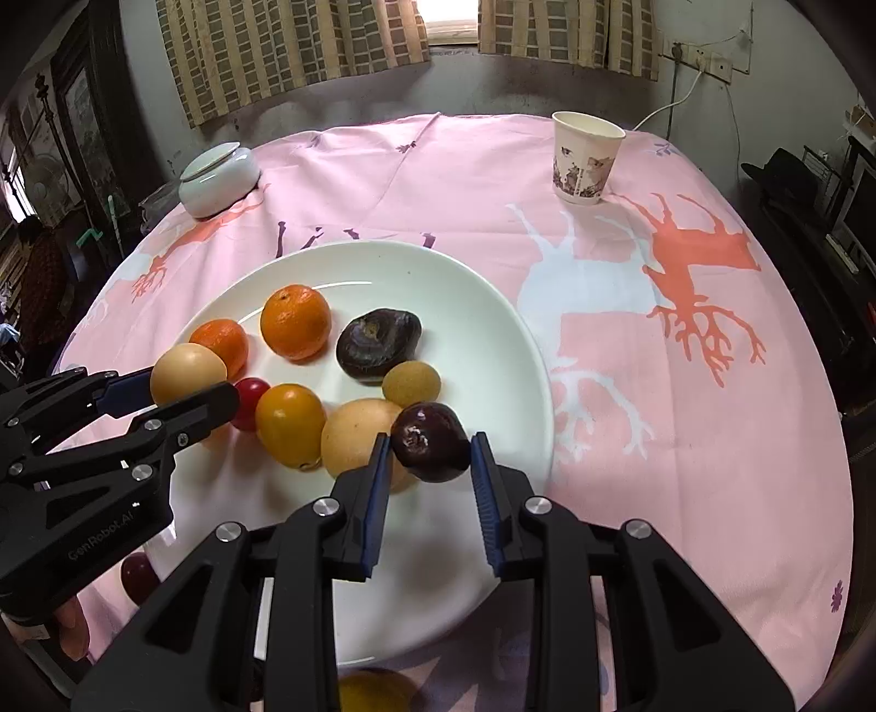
In reality, the dark purple plum is 1.0 inches wide.
Of the pair the small longan and the dark purple plum, the one farther out is the small longan.
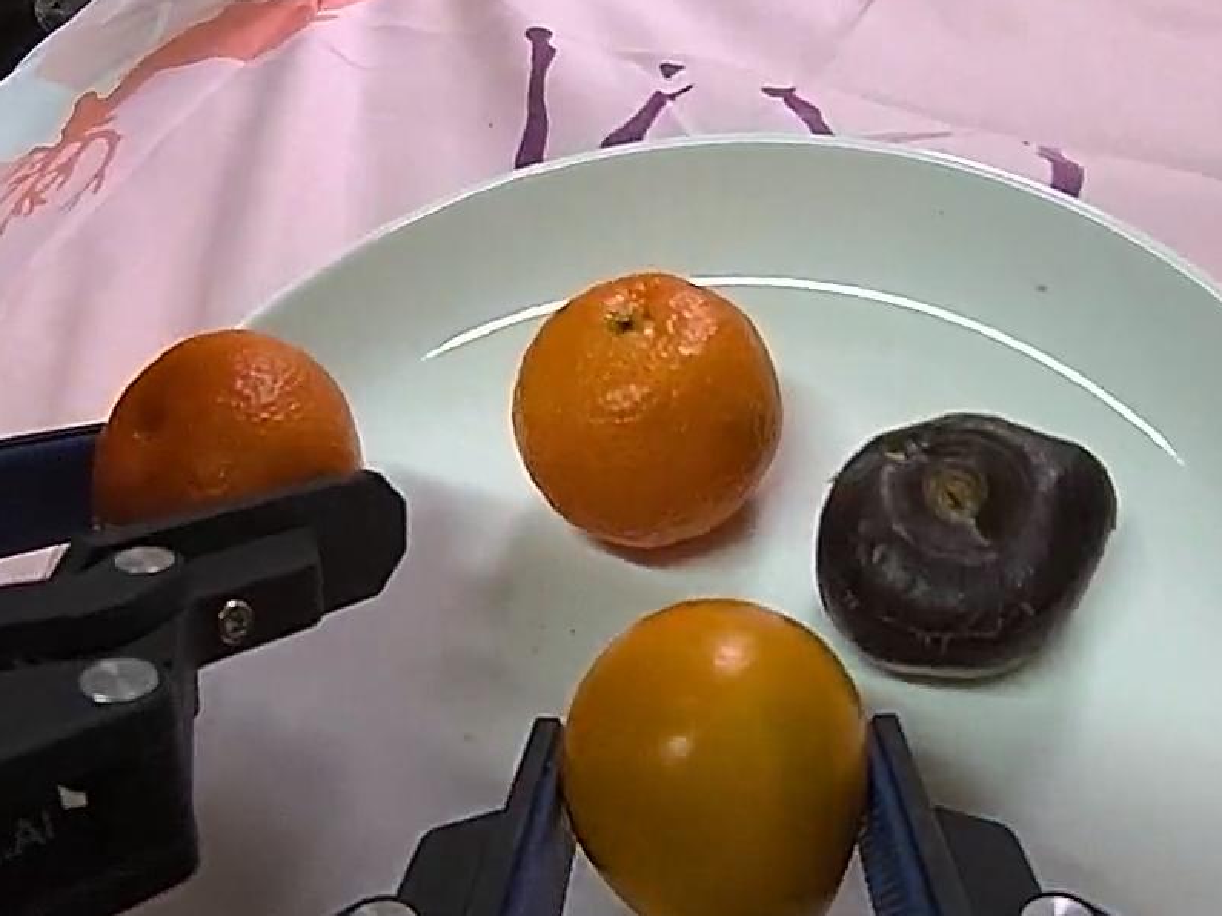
In reality, the dark purple fruit @ (962, 544) is 1.7 inches wide.
Of the pair the smooth orange fruit @ (713, 775) and the dark purple fruit @ (962, 544), the one farther out is the dark purple fruit.
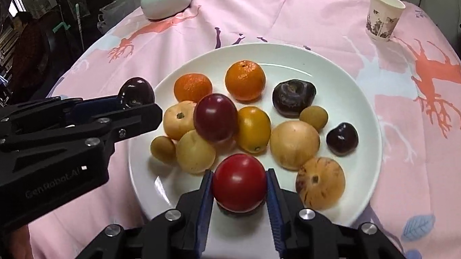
In reality, the dark red plum is 1.5 inches wide.
Of the pair the dark red plum and the paper cup, the one farther out is the paper cup.
